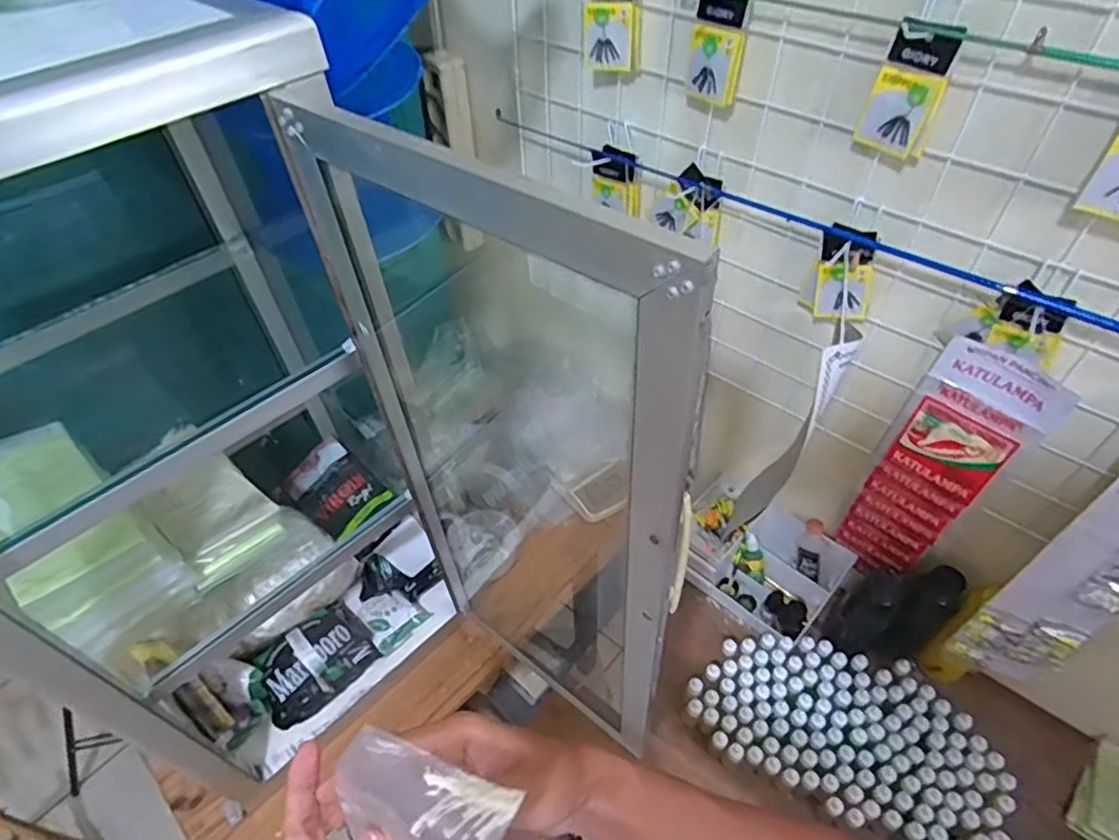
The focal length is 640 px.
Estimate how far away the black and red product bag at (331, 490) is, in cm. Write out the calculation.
Edge pixels: (301, 462), (364, 523)
True size: about 11.3 cm
Apparent size = sqrt((364 - 301)^2 + (523 - 462)^2) = 88 px
Depth = focal length * true size / apparent size = 640 * 11.3 / 88 = 82.2 cm
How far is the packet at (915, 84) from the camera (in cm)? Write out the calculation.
Edge pixels: (933, 29), (881, 154)
True size: about 10.9 cm
Apparent size = sqrt((933 - 881)^2 + (154 - 29)^2) = 135 px
Depth = focal length * true size / apparent size = 640 * 10.9 / 135 = 51.7 cm
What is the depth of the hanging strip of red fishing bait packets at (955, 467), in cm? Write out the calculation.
Edge pixels: (841, 545), (1026, 360)
True size: about 29.6 cm
Apparent size = sqrt((1026 - 841)^2 + (545 - 360)^2) = 262 px
Depth = focal length * true size / apparent size = 640 * 29.6 / 262 = 72.3 cm
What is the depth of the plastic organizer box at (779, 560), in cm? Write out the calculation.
Edge pixels: (693, 506), (829, 602)
True size: about 24.4 cm
Apparent size = sqrt((829 - 693)^2 + (602 - 506)^2) = 166 px
Depth = focal length * true size / apparent size = 640 * 24.4 / 166 = 94.1 cm
